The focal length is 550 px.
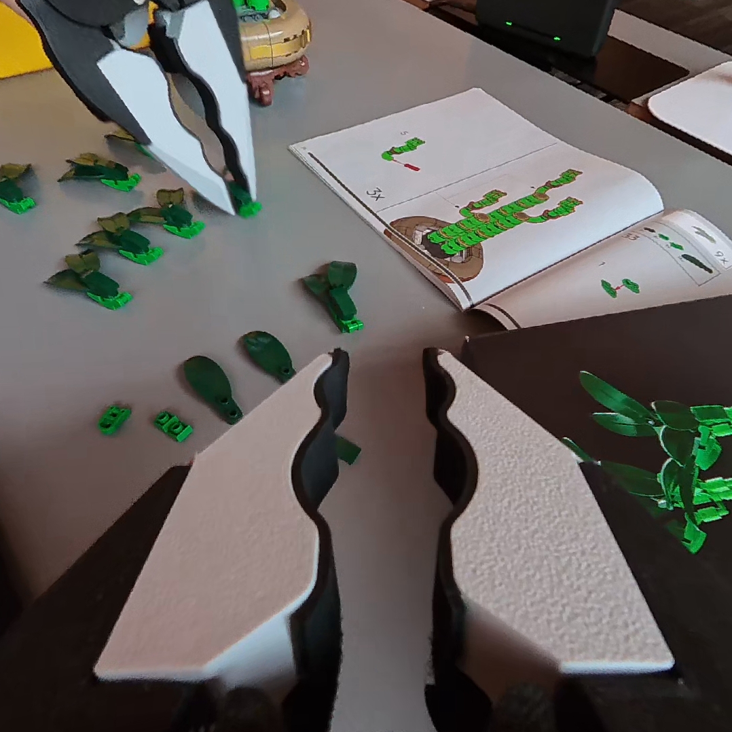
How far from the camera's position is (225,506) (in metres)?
0.086

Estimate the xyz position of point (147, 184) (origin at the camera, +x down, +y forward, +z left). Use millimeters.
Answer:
(-116, 374, 142)

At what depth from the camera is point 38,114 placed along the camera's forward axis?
1.405 feet

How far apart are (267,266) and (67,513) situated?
0.166 m

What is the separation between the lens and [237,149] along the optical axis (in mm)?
325

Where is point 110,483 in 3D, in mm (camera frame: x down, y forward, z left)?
(51, 233, 107)

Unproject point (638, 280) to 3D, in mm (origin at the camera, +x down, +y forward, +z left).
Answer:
(-47, 305, -154)

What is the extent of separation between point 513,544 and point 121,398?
0.230m

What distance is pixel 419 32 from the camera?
0.539 metres

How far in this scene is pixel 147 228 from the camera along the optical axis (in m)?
0.344

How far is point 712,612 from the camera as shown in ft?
0.214

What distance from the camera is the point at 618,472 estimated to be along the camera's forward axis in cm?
16.7

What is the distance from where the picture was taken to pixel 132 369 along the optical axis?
274 mm

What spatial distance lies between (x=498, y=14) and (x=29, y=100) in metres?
0.412

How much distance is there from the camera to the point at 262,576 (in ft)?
0.242
